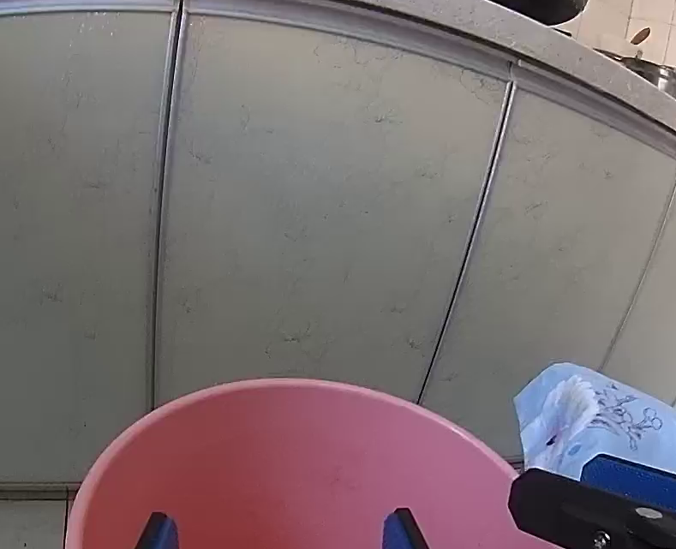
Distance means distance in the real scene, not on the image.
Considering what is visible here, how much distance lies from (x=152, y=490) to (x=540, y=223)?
64.2cm

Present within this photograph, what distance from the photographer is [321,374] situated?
71.2 centimetres

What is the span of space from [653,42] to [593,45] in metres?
0.18

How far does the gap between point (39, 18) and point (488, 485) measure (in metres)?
0.55

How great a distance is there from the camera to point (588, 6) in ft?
3.91

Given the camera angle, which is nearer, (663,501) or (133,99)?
(663,501)

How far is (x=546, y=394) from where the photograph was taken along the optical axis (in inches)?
15.62

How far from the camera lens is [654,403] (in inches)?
13.99

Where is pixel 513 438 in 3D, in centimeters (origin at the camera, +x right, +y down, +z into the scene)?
(33.4, 29.2, 91.6)

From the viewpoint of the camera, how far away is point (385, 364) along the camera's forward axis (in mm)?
738

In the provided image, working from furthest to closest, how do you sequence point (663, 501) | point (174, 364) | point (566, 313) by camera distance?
1. point (566, 313)
2. point (174, 364)
3. point (663, 501)

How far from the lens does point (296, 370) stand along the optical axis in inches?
27.39

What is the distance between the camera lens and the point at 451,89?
0.59 m

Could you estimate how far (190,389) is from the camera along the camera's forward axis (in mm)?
655

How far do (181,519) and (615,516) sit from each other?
23.1cm

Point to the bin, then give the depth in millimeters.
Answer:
(288, 444), 299 millimeters

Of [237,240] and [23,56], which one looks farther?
[237,240]

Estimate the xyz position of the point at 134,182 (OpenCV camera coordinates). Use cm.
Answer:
(-21.0, -10.4, 52.6)
